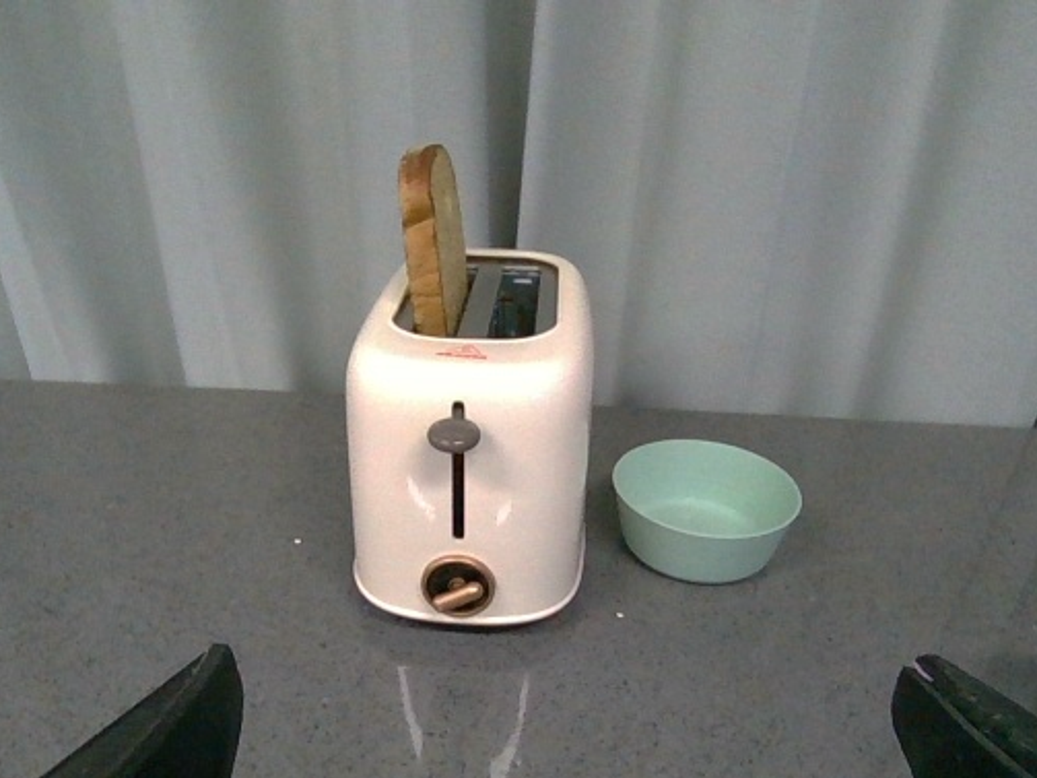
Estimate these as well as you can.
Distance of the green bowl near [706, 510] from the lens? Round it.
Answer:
About 58 cm.
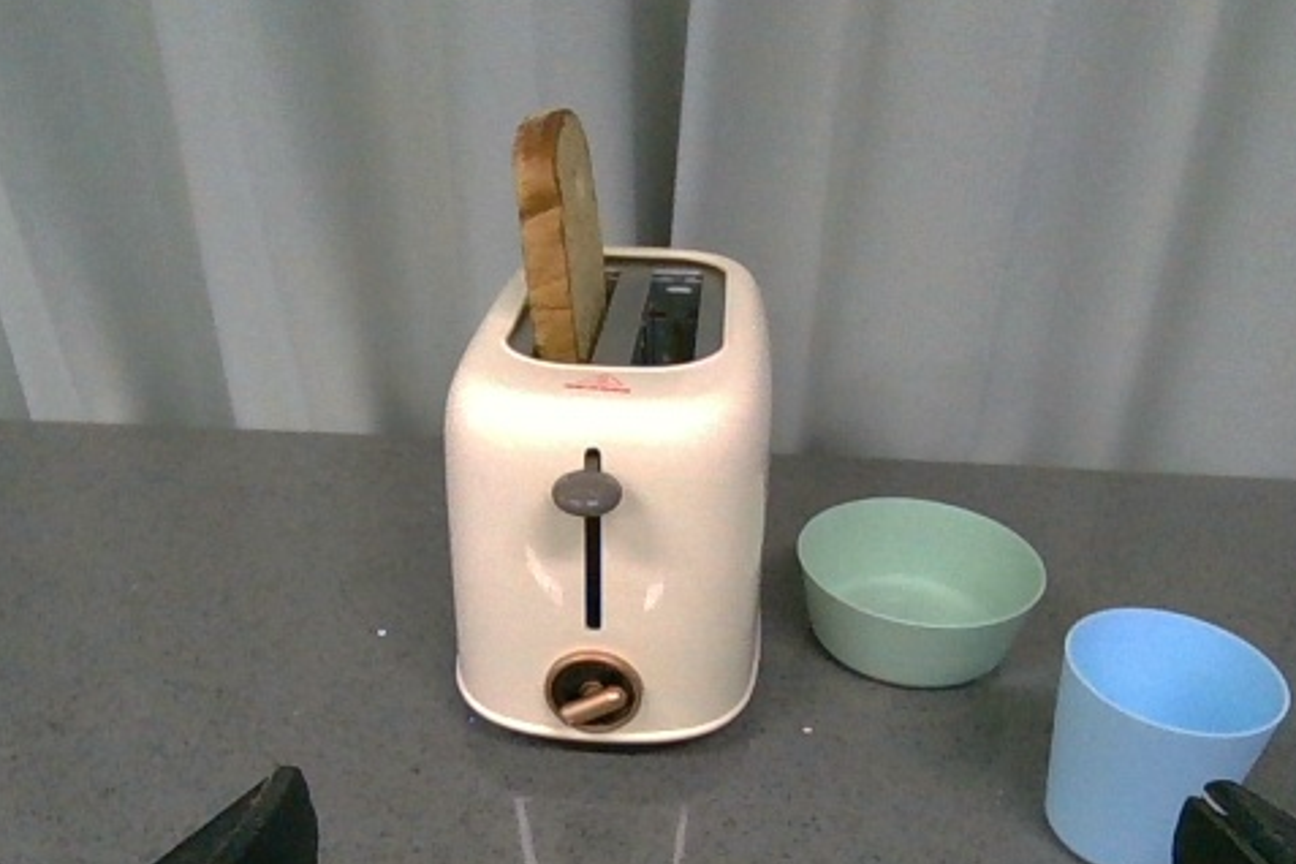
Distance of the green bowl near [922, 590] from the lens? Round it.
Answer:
About 58 cm.
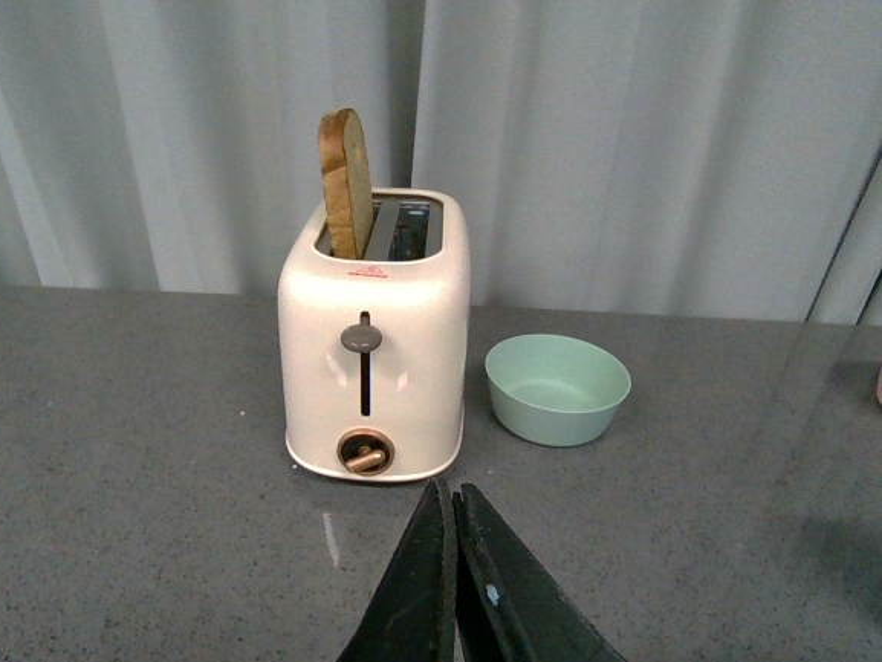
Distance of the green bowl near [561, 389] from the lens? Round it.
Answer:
About 56 cm.
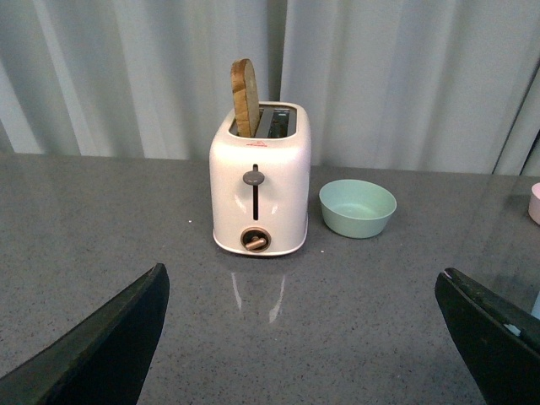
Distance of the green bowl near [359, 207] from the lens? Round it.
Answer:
About 58 cm.
